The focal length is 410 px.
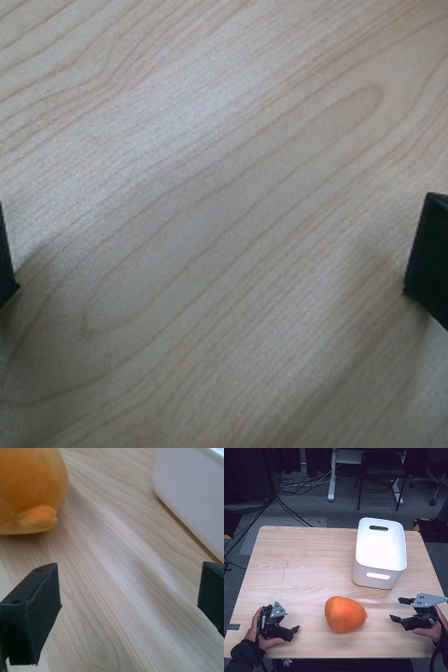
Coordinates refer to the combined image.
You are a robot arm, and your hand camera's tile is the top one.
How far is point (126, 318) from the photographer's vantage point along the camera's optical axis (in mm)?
94

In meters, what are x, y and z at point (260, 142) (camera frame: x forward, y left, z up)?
(0.116, -0.010, 0.023)

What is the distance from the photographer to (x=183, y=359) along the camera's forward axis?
0.303 feet

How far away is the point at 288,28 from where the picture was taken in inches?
5.23

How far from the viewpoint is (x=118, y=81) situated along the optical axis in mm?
119

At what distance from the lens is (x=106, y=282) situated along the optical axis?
9.7 cm

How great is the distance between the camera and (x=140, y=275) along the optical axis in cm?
9.8

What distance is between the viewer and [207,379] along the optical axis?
0.303 feet

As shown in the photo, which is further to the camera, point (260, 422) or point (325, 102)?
point (325, 102)

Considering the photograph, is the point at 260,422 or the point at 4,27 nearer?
the point at 260,422

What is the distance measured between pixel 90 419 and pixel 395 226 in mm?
89

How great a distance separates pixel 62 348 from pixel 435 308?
0.081 meters

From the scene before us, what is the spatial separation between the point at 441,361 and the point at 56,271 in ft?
0.313

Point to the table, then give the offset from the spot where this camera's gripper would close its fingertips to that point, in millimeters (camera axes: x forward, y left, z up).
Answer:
[200,187], offset (-4, 6, 16)

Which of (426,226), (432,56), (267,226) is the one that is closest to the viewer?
(426,226)

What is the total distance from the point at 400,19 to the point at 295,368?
11.7 cm

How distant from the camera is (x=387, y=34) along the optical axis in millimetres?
136

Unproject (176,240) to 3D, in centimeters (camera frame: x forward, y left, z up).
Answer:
(10.3, 1.2, -0.4)
